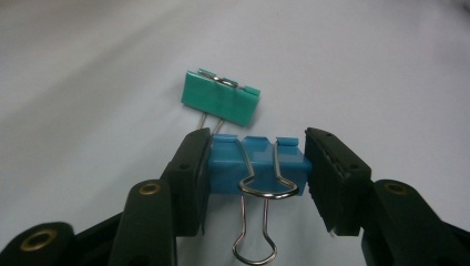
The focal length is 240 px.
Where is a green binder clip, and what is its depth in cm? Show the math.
Pixel: (218, 100)
Opposite edges: (183, 91), (252, 116)
Apparent size = √((252 − 183)² + (116 − 91)²) = 73 px
Physical size ≈ 4.1 cm
Distance from the camera = focal length × physical size ÷ apparent size = 240 × 4.1 ÷ 73 = 13.5 cm
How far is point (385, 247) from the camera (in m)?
0.06
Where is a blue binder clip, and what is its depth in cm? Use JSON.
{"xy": [227, 175], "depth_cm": 8.9}
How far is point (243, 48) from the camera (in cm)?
17.7
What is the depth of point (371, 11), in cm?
24.3
